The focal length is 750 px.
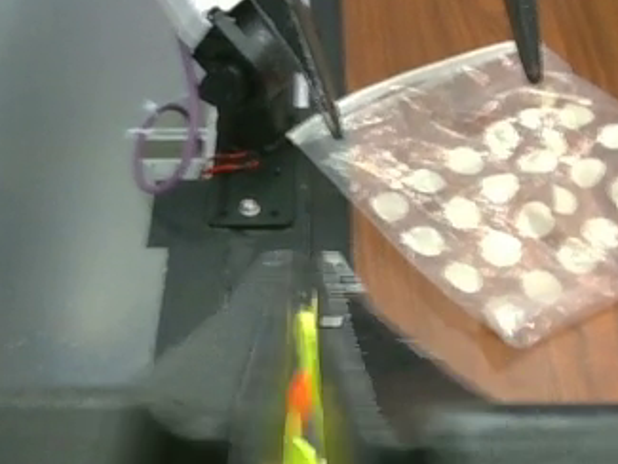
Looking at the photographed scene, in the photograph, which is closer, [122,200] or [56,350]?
[56,350]

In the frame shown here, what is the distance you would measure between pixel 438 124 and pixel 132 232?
0.274 meters

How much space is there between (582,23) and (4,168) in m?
0.559

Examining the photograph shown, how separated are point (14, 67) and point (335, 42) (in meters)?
0.314

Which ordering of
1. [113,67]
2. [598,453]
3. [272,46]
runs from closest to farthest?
[598,453], [272,46], [113,67]

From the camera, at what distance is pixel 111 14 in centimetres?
75.0

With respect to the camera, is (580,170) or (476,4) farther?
(476,4)

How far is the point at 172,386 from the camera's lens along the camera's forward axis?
81mm

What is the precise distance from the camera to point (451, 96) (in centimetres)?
65.9

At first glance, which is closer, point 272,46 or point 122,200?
point 272,46

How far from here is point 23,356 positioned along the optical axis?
546mm

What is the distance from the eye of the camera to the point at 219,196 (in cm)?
61.2

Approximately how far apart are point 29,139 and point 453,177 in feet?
1.222

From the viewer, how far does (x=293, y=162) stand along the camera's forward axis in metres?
0.628

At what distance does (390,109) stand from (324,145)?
6.9 cm

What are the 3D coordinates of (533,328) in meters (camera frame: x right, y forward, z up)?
(0.160, 0.542, -0.068)

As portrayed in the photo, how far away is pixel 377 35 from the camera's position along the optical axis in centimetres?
72.6

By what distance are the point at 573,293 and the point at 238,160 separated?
0.284 m

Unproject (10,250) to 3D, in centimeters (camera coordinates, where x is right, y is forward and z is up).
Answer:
(-23.8, 59.7, -1.4)

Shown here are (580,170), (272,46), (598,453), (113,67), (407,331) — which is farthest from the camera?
(113,67)

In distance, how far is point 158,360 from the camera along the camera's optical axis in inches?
3.57

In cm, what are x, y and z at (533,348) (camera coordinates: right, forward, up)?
(15.9, 53.8, -8.2)

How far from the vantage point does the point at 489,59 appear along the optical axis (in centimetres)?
68.5
